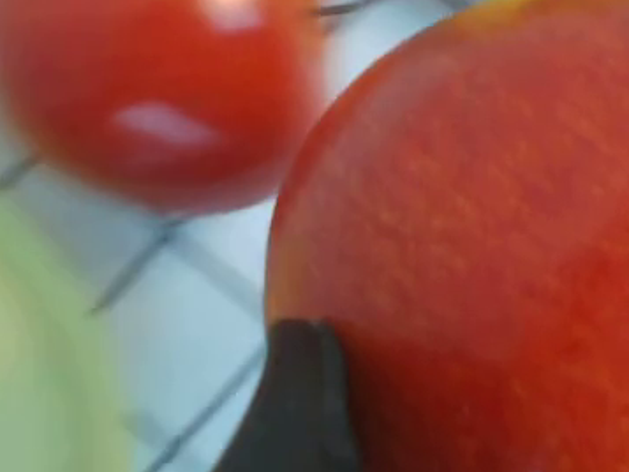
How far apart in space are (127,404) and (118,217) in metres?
0.052

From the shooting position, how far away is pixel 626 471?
0.096m

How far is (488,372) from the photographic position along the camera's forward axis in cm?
9.7

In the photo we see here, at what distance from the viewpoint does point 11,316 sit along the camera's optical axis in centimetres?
28.4

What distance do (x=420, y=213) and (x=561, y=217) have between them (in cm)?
1.3

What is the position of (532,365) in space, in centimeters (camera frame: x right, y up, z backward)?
(1.9, -1.1, -9.6)

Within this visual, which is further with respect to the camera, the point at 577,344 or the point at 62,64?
the point at 62,64

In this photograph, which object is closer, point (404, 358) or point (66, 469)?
point (404, 358)

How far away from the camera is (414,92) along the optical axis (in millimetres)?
110

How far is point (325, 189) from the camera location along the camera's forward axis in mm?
113

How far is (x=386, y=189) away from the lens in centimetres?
10.6

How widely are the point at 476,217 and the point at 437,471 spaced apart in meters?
0.024

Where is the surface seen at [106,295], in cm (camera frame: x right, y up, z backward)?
(-5.6, -1.6, -28.4)

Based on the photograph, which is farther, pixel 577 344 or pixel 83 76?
pixel 83 76

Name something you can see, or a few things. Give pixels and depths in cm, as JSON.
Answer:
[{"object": "red apple", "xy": [568, 293], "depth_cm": 9.6}]

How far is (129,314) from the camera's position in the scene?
28.6 cm

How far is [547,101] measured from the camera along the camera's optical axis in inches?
4.04
